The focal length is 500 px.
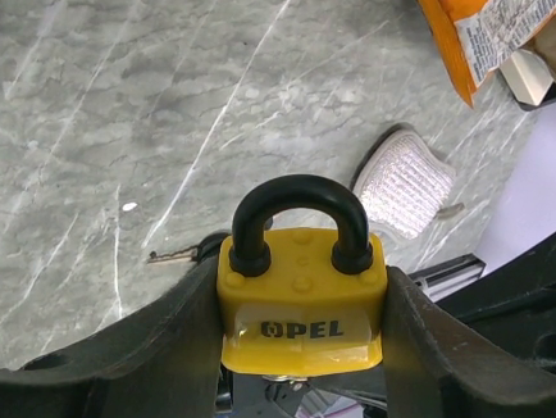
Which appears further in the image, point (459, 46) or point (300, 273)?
point (459, 46)

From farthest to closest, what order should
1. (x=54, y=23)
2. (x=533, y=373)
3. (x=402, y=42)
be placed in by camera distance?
(x=402, y=42), (x=54, y=23), (x=533, y=373)

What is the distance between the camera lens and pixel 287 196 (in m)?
0.113

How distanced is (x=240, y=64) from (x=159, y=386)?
0.239 metres

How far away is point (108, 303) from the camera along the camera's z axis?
12.75 inches

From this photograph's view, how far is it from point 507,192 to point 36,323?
23.09 inches

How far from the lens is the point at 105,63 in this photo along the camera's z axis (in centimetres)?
24.8

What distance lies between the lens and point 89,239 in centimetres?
29.2

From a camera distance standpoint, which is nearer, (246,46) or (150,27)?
(150,27)

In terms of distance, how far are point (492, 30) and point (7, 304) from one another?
333 millimetres

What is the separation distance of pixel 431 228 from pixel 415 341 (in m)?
0.494

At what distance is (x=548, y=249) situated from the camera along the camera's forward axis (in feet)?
0.504

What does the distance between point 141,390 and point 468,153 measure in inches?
20.03

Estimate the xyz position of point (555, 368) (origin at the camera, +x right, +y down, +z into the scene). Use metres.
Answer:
(0.081, 0.047, 0.139)

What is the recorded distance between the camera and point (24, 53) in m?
0.226

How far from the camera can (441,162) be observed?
46.6 cm

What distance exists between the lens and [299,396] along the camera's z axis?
543mm

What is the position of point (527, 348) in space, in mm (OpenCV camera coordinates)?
(75, 42, 144)

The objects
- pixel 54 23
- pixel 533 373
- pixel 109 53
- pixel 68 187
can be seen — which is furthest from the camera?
pixel 68 187

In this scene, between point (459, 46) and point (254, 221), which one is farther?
point (459, 46)

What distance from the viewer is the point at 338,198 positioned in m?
0.113

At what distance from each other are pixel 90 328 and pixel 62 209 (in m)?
0.092

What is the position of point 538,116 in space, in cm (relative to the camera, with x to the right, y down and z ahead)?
(32.4, -11.6, 59.3)
